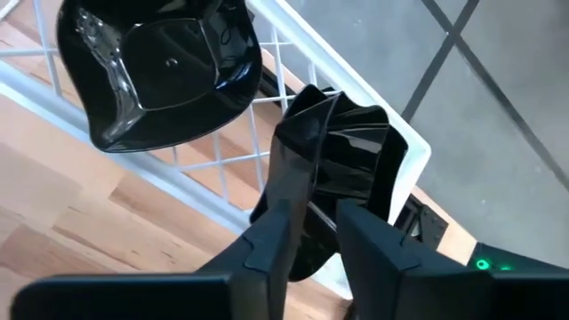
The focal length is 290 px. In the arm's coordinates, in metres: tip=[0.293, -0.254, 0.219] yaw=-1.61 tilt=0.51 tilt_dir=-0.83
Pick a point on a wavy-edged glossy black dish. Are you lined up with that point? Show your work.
Wavy-edged glossy black dish: pixel (161, 56)
Going straight down, the gripper lands at: (222, 174)
Offset right in the picture: about -0.057 m
Offset up in the picture: about 0.073 m
Picture right, in the arm's axes = (cos(yaw), sin(yaw)) = (cos(-1.61), sin(-1.61)) = (-0.039, -0.999)
Picture up, in the arm's axes = (-sin(yaw), cos(yaw)) = (0.999, -0.039)
Move = offset right * picture right + offset up * picture up = -0.057 * (-0.039, -0.999) + 0.073 * (0.999, -0.039) = (0.075, 0.054) m
Goal = tip + move = (0.293, -0.254) + (0.075, 0.054) = (0.368, -0.200) m
Distance to move = sqrt(0.075^2 + 0.054^2) = 0.092 m
Lined up (within 0.02 m)? 0.092 >= 0.02, so no
